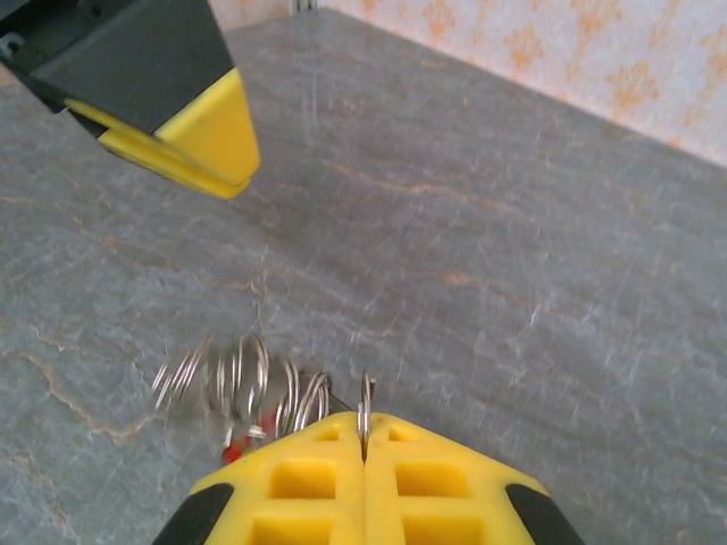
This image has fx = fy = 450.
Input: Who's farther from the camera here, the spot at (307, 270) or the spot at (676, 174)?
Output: the spot at (676, 174)
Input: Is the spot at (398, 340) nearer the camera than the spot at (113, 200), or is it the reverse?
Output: the spot at (398, 340)
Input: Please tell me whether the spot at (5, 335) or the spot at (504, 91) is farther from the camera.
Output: the spot at (504, 91)
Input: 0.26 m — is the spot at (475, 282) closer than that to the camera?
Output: no
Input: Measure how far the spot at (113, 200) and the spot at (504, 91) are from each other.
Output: 0.465 m
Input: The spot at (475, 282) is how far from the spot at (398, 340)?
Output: 0.081 m
